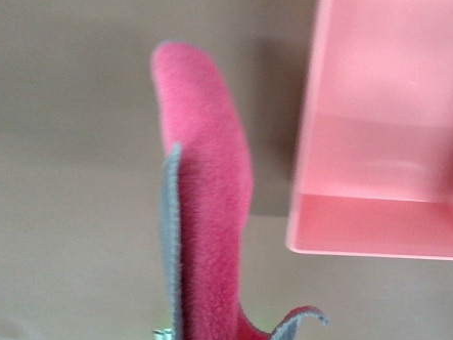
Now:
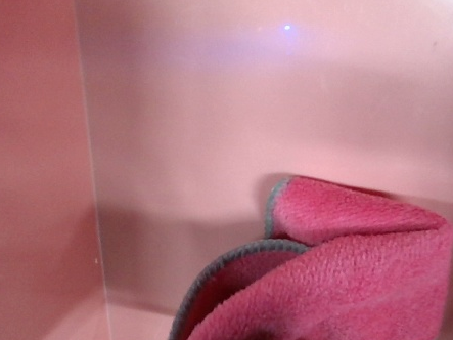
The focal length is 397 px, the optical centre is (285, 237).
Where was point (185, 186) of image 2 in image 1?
[360, 39]
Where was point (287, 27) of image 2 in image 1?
out of view
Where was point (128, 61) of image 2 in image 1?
out of view
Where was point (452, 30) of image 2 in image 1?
out of view
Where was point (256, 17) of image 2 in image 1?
out of view
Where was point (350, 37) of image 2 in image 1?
out of view
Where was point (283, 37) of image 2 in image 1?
out of view
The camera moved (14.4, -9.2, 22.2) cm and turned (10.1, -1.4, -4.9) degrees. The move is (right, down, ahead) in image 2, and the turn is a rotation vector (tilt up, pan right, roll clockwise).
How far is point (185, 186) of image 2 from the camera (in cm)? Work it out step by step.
Same point in image 1: (360, 39)
Lens distortion: small
With the camera's turn undone = (360, 39) rotated by (-10.1, 1.4, 4.9) degrees = (378, 126)
Shift in x = 378 - 185 = 193 px
Pixels from centre = 378 - 285 = 93 px
Depth = (focal length × move right - pixels from centre × move ahead) / shift = (397 × 14.4 - 93 × 22.2) / 193 = (5716.8 - 2064.6) / 193 = 3652.2 / 193 = 18.9 cm
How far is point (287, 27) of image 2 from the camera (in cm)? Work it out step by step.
Same point in image 1: out of view, so can't triangulate
Depth ≈ 15.3 cm
